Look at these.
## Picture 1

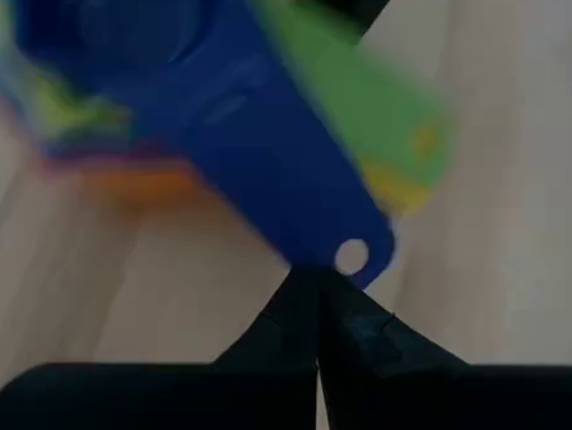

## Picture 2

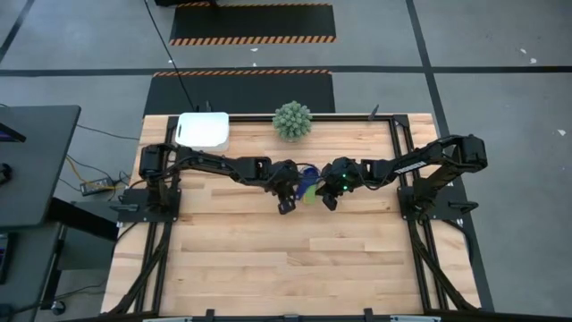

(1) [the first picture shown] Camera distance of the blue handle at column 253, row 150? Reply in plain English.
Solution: Looks like 95 millimeters.
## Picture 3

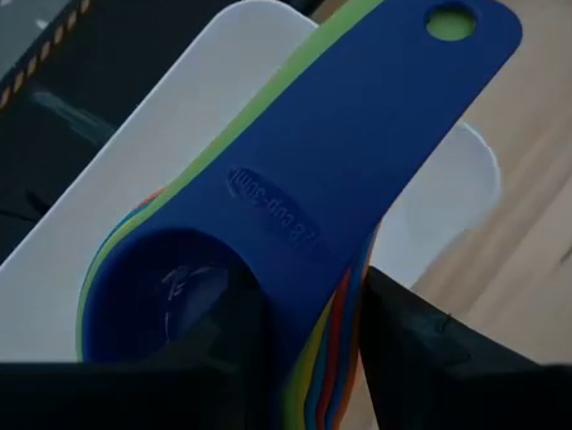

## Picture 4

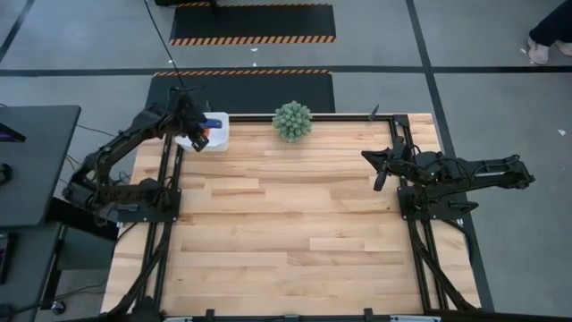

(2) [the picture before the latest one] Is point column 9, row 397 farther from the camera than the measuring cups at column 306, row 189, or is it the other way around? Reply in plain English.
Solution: The more distant is the measuring cups at column 306, row 189.
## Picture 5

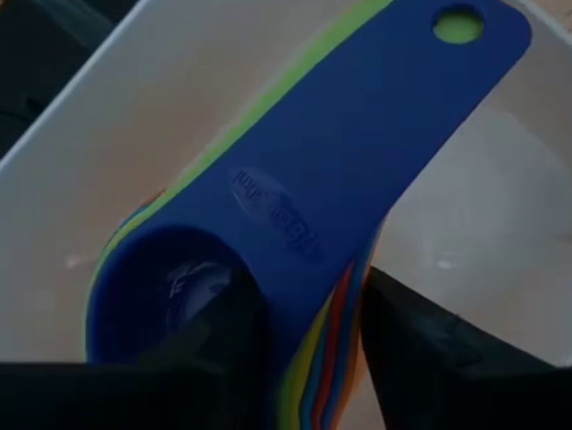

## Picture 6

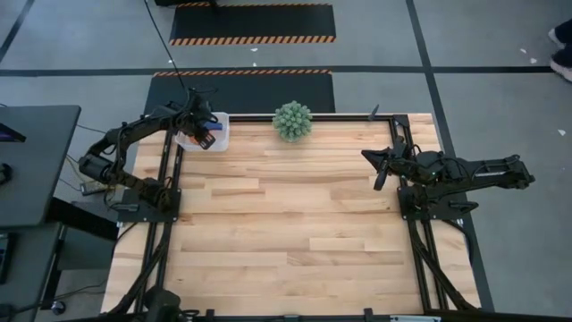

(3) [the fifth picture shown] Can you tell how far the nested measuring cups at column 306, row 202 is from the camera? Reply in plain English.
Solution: The camera is 83 millimeters from the nested measuring cups at column 306, row 202.
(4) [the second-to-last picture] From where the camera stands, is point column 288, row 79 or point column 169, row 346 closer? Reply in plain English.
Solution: point column 169, row 346
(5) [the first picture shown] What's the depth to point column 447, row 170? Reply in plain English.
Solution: Around 189 millimeters.
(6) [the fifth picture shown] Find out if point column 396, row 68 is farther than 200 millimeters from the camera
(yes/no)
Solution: no
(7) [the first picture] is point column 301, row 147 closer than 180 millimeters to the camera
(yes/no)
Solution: yes
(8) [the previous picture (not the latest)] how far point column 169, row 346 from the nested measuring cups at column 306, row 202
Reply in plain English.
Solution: About 37 millimeters apart.
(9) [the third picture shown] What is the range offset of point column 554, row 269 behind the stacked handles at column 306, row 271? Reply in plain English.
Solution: Point column 554, row 269 is 142 millimeters farther back.
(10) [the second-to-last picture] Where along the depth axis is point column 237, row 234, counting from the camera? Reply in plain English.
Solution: That's 85 millimeters.
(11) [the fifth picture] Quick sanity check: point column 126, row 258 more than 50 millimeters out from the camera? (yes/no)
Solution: yes
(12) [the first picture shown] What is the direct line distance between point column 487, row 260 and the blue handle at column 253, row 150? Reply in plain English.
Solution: It's about 136 millimeters.
